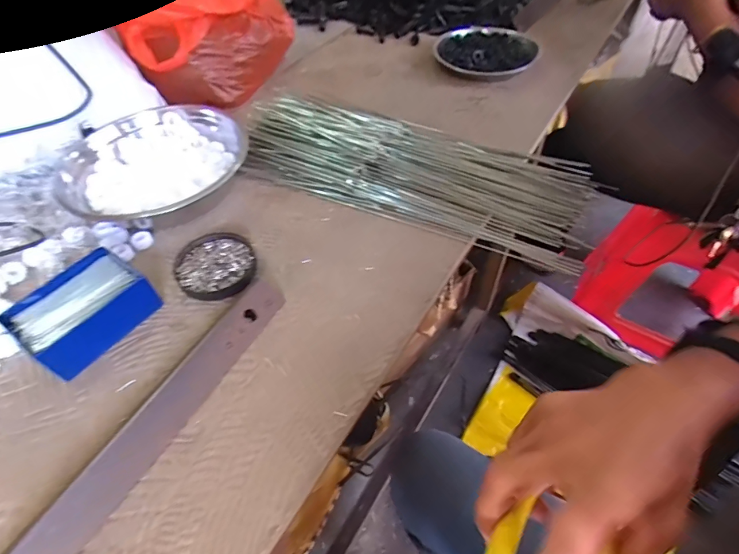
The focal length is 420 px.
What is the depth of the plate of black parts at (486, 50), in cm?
75.6
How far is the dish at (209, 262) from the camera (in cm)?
46.8
